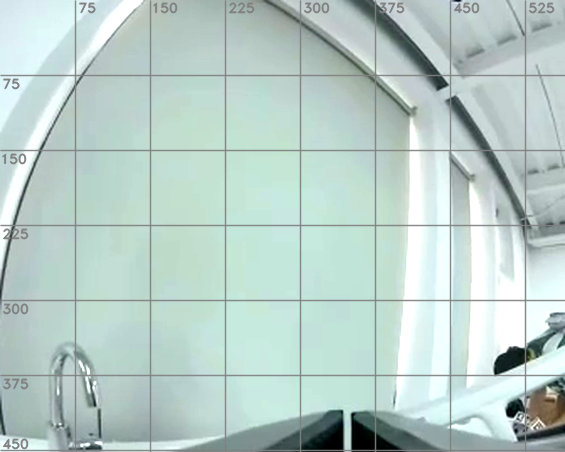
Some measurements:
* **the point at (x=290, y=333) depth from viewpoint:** 859 millimeters.
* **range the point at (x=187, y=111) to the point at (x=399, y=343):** 1386 millimeters.
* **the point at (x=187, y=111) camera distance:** 869 millimeters.
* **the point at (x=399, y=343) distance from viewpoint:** 1135 millimeters.
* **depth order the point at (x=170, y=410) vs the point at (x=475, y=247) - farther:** The point at (x=475, y=247).
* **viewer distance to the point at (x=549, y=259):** 2447 millimeters.
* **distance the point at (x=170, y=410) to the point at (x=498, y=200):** 3211 millimeters.
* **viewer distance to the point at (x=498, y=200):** 2187 millimeters.
